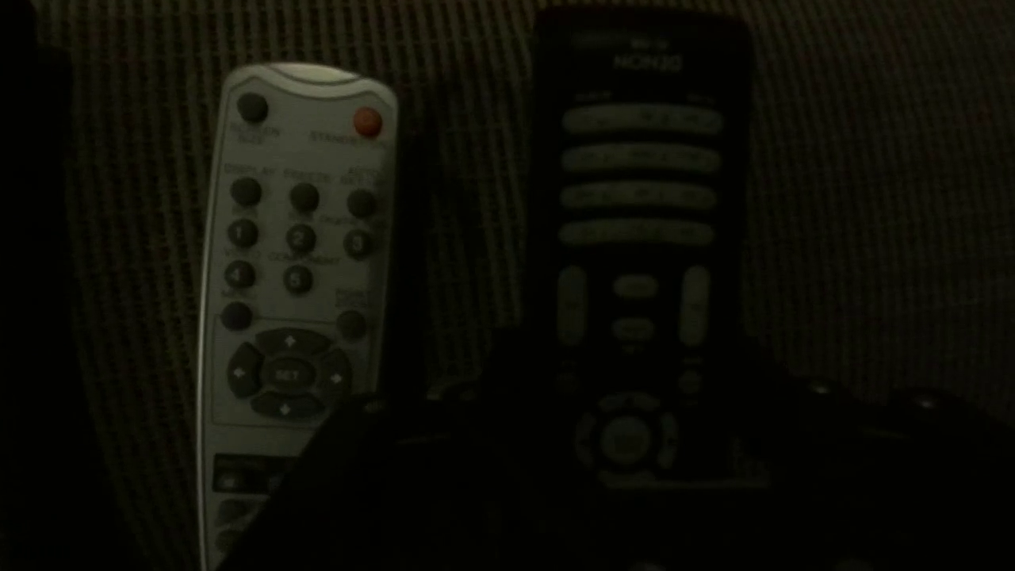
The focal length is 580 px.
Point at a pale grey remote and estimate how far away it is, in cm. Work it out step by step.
Pixel: (301, 193)
Endpoints: (200, 312), (381, 325)
Size in pixels = sqrt((381 - 200)^2 + (325 - 312)^2) = 181 px
Actual size ≈ 4.5 cm
Depth = focal length * actual size / size in pixels = 580 * 4.5 / 181 = 14.4 cm
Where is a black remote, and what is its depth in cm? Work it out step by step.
Pixel: (643, 68)
Endpoints: (527, 245), (740, 247)
Size in pixels = sqrt((740 - 527)^2 + (247 - 245)^2) = 213 px
Actual size ≈ 4.9 cm
Depth = focal length * actual size / size in pixels = 580 * 4.9 / 213 = 13.3 cm
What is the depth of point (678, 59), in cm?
12.5
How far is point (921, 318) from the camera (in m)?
0.20
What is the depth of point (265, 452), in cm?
15.3
